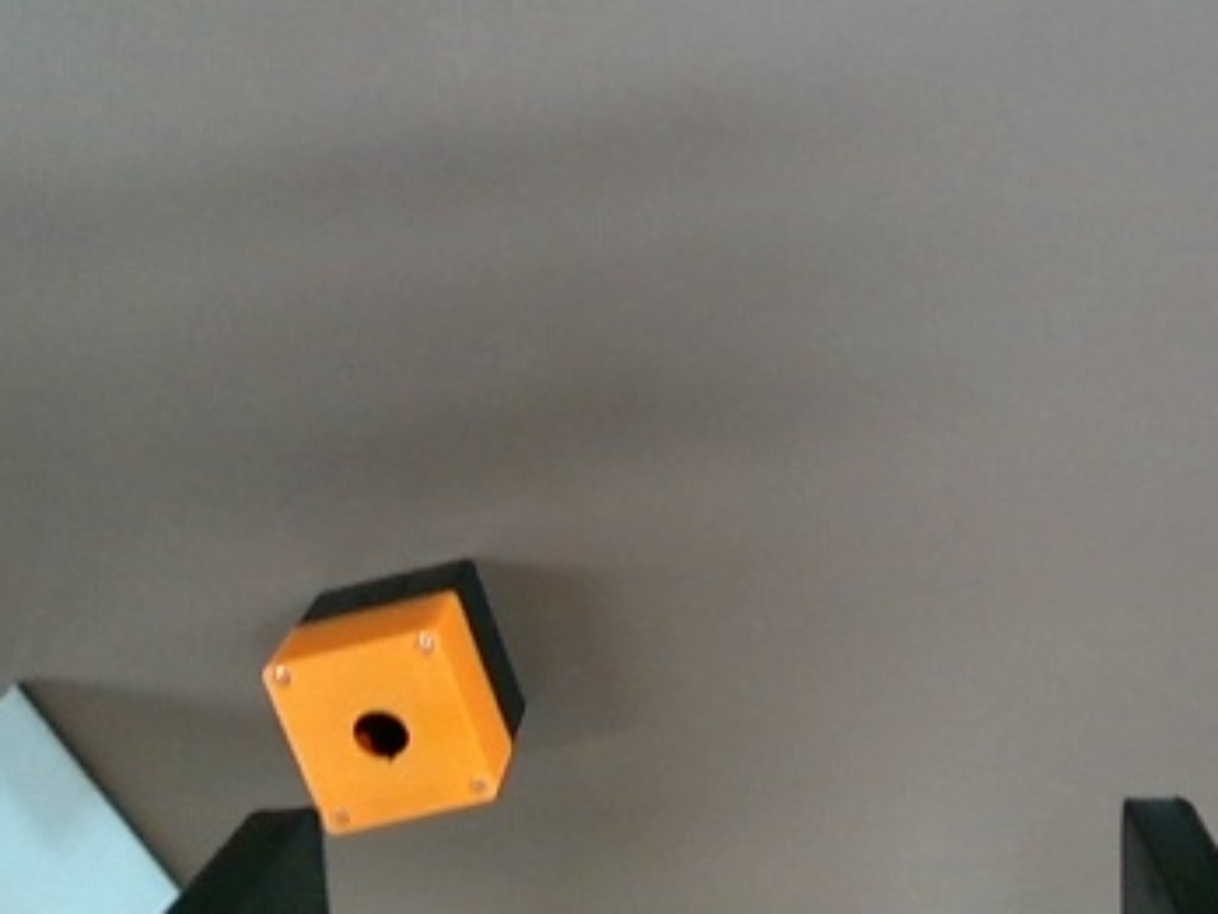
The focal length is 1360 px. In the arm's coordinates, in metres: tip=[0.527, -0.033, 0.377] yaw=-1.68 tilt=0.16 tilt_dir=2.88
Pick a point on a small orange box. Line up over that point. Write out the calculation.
Small orange box: pixel (397, 695)
Going straight down, the gripper lands at: (796, 224)
Gap right in the picture ~ -0.155 m
Gap up in the picture ~ -0.169 m
Picture right, in the arm's axes = (cos(yaw), sin(yaw)) = (cos(-1.68), sin(-1.68)) = (-0.109, -0.994)
Picture up, in the arm's axes = (-sin(yaw), cos(yaw)) = (0.994, -0.109)
Move = gap right * picture right + gap up * picture up = -0.155 * (-0.109, -0.994) + (-0.169) * (0.994, -0.109) = (-0.151, 0.172) m
New position = tip + move = (0.527, -0.033) + (-0.151, 0.172) = (0.376, 0.139) m
Distance to move = sqrt((-0.151)**2 + 0.172**2) = 0.229 m
Lined up before the move (within 0.02 m)? 0.229 >= 0.02, so no
